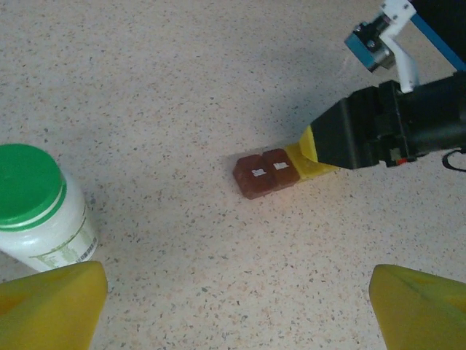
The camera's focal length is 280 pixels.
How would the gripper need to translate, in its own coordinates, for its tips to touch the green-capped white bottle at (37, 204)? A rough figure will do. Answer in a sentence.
The end effector reaches the green-capped white bottle at (37, 204) with its fingertips after moving 4 inches left, 0 inches up and 1 inch forward.
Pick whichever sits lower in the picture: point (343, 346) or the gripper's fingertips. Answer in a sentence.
Point (343, 346) is lower in the picture.
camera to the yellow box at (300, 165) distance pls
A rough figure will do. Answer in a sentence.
The range from the camera to the yellow box at (300, 165) is 11 inches.
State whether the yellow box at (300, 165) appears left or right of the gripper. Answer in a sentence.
The side of the gripper that the yellow box at (300, 165) is on is the right.
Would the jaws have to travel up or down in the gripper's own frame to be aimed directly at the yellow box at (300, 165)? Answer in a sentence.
For pointing at the yellow box at (300, 165), the required vertical shift in gripper coordinates is down.
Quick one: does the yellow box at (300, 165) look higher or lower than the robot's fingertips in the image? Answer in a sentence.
The yellow box at (300, 165) is higher in the image.
